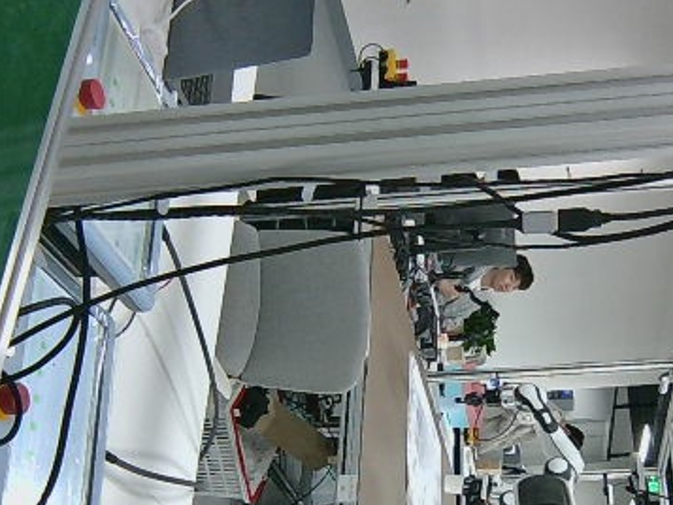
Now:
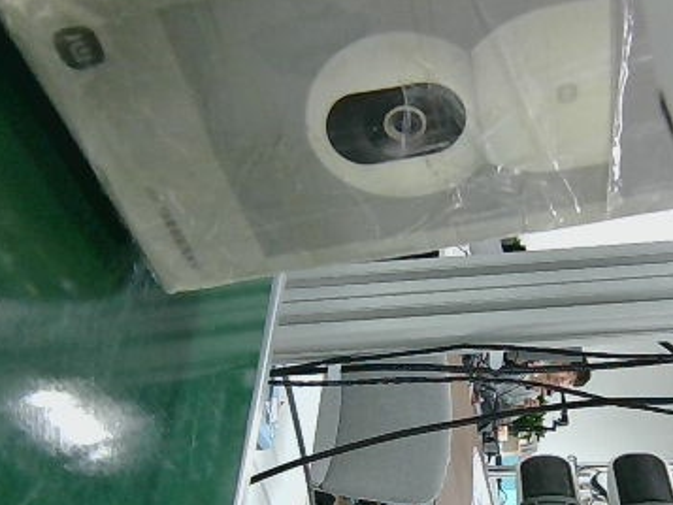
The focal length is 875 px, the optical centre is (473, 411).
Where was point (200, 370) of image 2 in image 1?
out of view
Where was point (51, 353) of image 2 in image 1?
out of view
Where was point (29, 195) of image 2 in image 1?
out of view
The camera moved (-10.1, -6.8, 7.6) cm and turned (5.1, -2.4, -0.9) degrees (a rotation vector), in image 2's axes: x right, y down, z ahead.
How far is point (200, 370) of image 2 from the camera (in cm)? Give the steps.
In image 1: out of view, so can't triangulate
Depth by eye ≈ 30.7 cm
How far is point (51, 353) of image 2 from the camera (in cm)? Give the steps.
In image 1: out of view, so can't triangulate
Depth by eye ≈ 21.6 cm
